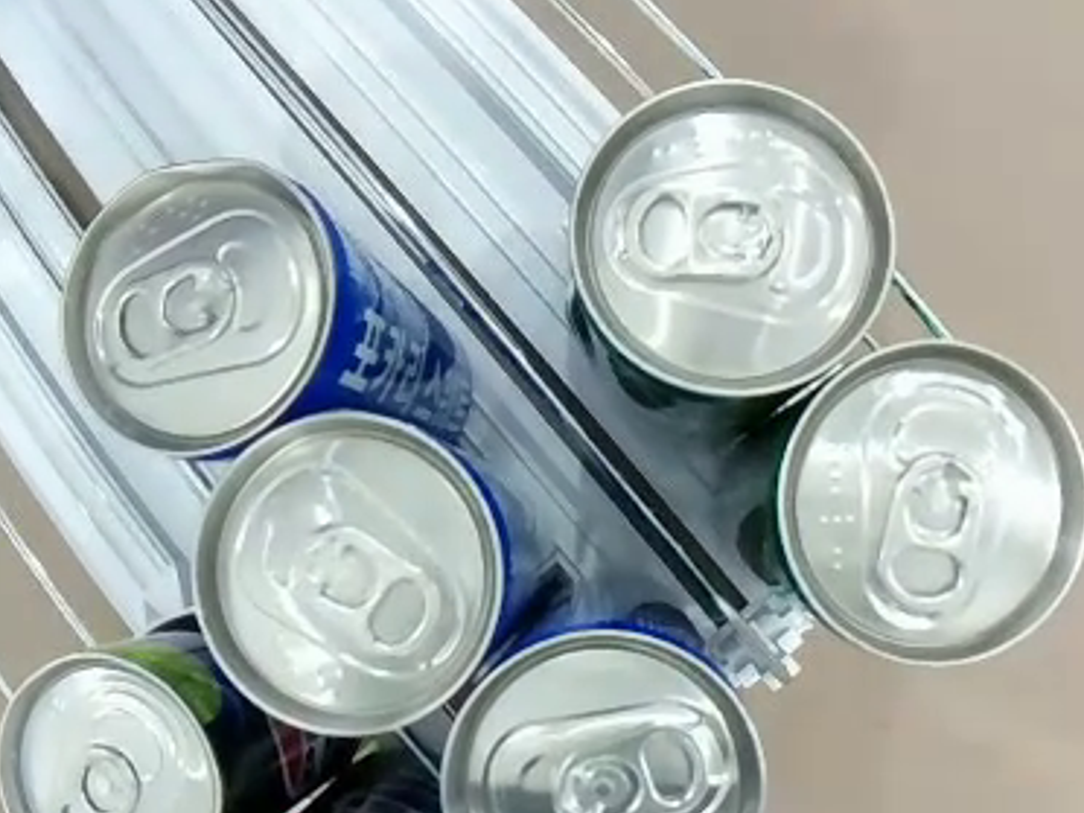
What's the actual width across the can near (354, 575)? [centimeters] 5.1 cm
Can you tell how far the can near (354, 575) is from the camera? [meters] 0.165 m
